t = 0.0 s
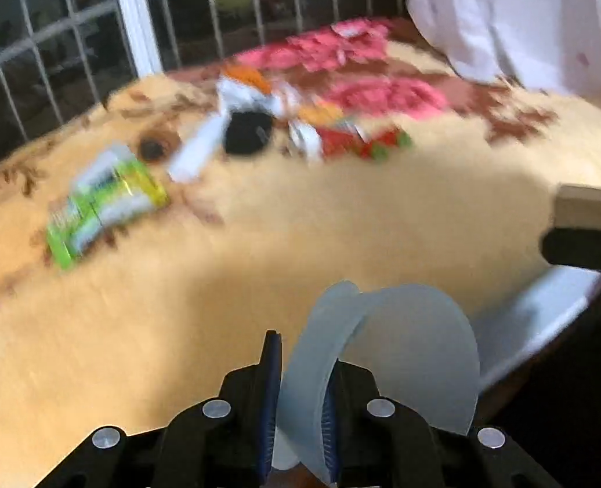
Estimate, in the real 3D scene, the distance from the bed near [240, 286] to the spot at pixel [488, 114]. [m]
around 0.45 m
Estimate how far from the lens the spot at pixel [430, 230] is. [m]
around 0.24 m
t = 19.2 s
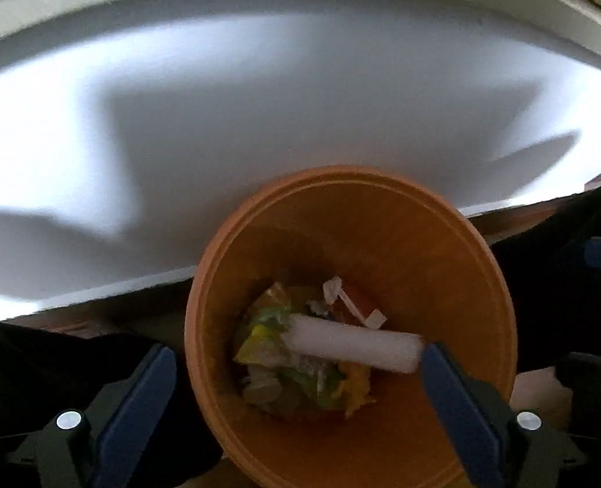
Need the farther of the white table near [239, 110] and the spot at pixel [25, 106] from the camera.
the white table near [239, 110]
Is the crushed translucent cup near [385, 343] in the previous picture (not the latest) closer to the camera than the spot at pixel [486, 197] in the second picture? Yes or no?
yes
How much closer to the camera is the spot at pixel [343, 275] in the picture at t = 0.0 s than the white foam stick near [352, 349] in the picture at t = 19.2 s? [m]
0.08 m
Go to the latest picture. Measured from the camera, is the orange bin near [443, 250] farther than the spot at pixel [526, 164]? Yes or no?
no
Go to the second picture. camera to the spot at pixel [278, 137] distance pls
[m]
around 0.20 m
